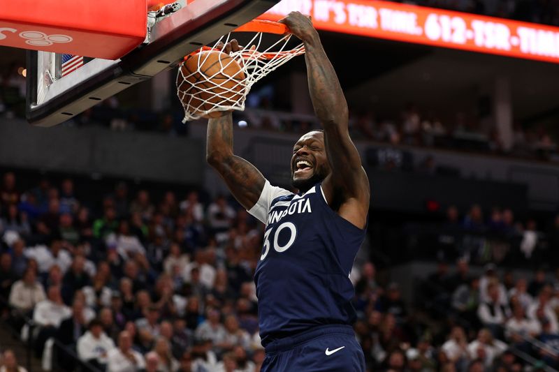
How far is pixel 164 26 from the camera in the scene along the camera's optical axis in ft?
14.0

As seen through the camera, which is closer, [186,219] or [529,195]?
[186,219]

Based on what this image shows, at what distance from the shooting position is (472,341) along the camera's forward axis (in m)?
15.3

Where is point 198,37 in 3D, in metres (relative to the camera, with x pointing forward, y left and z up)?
(4.07, 0.34, 0.62)

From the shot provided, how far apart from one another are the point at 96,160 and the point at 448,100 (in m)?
12.0

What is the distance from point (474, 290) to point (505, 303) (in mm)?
571

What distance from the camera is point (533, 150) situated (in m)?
24.3

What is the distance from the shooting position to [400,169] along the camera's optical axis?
71.3 ft

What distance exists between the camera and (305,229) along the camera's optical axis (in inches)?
177

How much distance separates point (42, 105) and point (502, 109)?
2185cm

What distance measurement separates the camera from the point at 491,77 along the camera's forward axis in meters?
25.9

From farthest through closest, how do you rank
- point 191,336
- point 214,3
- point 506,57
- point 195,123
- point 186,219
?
point 506,57 → point 195,123 → point 186,219 → point 191,336 → point 214,3

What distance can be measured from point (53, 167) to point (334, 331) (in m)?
15.2

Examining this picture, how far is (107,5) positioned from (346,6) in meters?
11.2

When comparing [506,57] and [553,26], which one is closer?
[553,26]

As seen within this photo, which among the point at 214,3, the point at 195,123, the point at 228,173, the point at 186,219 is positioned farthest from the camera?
the point at 195,123

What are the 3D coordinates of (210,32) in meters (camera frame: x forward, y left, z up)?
(4.02, 0.28, 0.63)

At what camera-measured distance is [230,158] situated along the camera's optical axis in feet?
16.9

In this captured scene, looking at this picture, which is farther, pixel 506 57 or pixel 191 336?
pixel 506 57

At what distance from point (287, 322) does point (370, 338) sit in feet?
31.8

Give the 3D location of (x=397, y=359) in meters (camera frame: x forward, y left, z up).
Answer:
(12.90, -1.56, -2.28)

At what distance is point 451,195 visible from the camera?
21.8 metres

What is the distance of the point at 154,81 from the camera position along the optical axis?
2116cm
